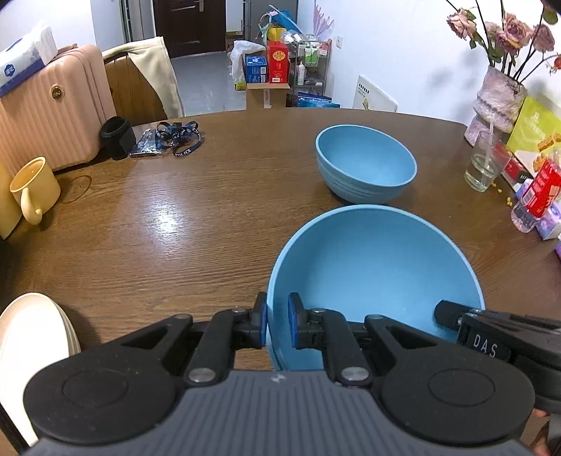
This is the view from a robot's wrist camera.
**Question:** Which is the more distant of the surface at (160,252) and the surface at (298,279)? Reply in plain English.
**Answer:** The farther one is the surface at (160,252).

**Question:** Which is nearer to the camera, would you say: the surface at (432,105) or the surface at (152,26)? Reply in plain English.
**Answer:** The surface at (432,105), by the look of it.

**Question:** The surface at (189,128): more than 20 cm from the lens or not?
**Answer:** Yes.

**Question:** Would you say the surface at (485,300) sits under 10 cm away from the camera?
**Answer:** No.

